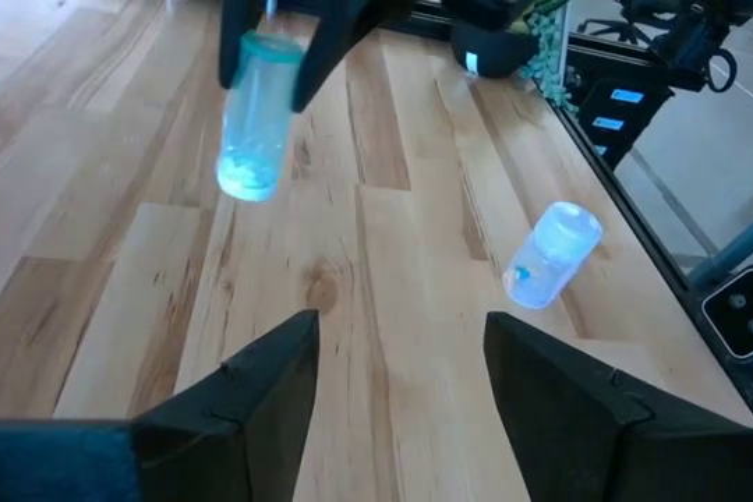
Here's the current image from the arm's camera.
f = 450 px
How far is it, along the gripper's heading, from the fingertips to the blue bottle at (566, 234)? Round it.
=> Something like 13 centimetres.
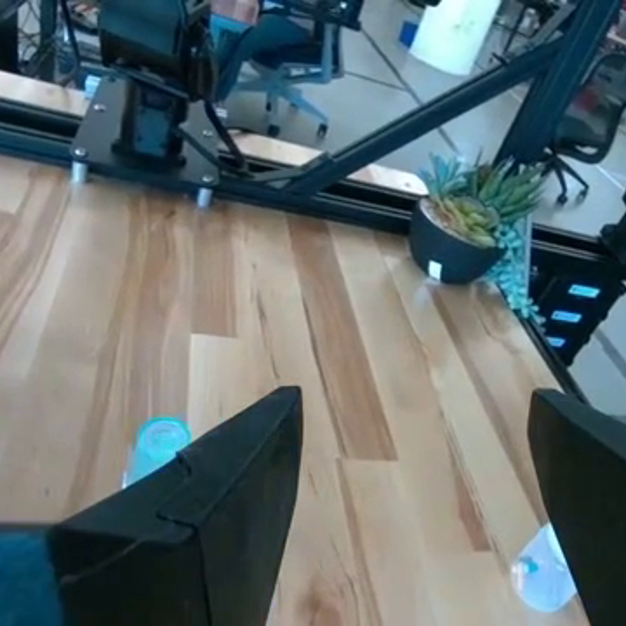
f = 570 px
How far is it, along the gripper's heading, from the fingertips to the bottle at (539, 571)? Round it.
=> Something like 14 centimetres.
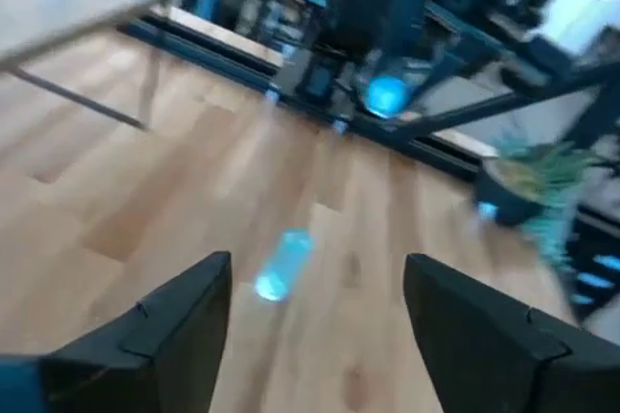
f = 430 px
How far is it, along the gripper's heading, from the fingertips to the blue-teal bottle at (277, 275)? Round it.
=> Something like 19 centimetres.
